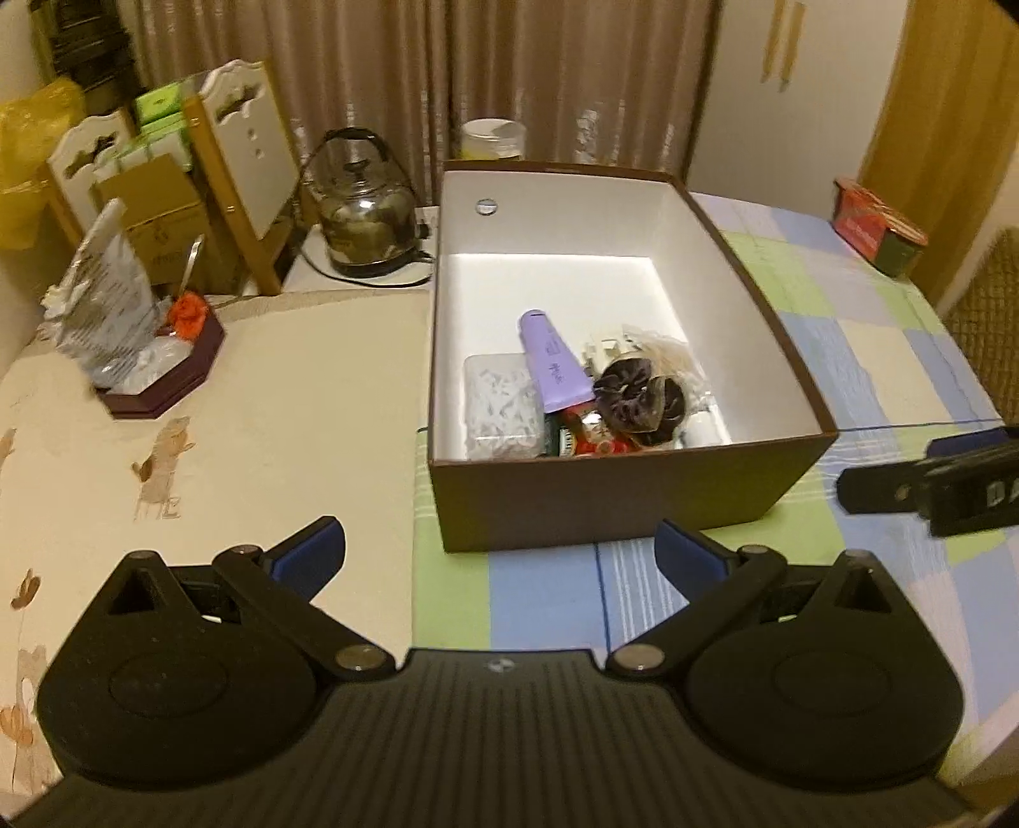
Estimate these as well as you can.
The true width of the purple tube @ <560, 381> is 4 centimeters.
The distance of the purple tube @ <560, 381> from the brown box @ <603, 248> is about 23 centimeters.
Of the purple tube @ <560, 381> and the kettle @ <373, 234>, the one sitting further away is the kettle.
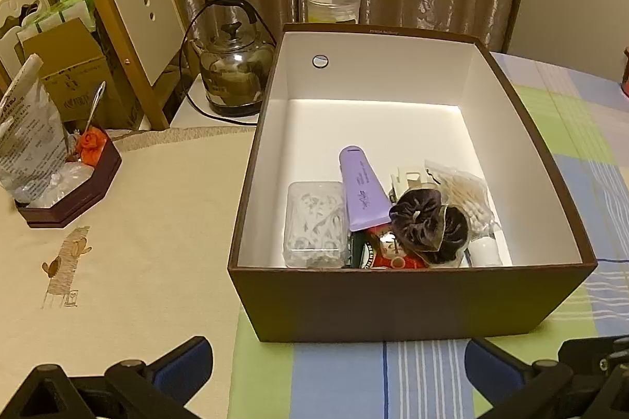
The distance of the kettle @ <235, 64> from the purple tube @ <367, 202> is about 76 centimeters.
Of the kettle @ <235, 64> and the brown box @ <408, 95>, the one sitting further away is the kettle.
